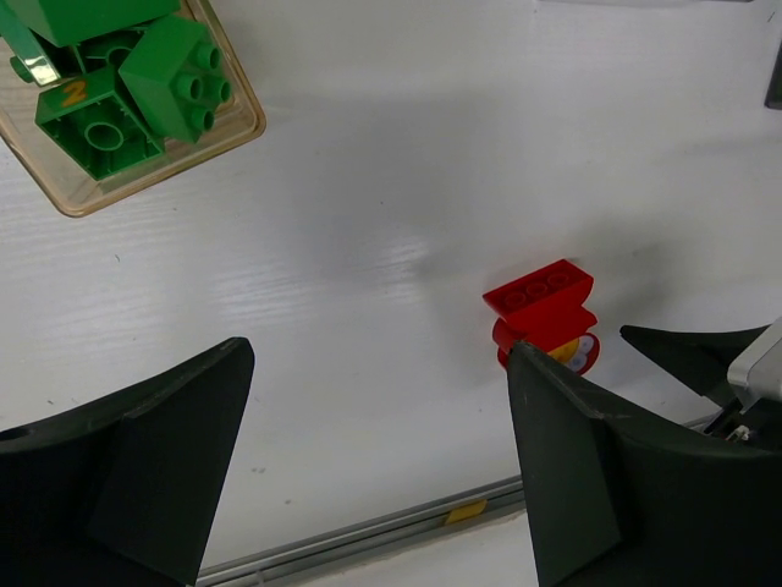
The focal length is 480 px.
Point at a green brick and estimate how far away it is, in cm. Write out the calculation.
Position in the image: (172, 72)
Edge pixels: (138, 105), (221, 54)
Size in pixels = sqrt((221 - 138)**2 + (105 - 54)**2) = 97 px
Actual size ~ 3.6 cm
Distance from the camera = focal length * actual size / size in pixels = 480 * 3.6 / 97 = 17.8 cm
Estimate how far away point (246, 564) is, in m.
0.365
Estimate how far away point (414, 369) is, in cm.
33.0
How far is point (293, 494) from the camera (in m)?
0.348
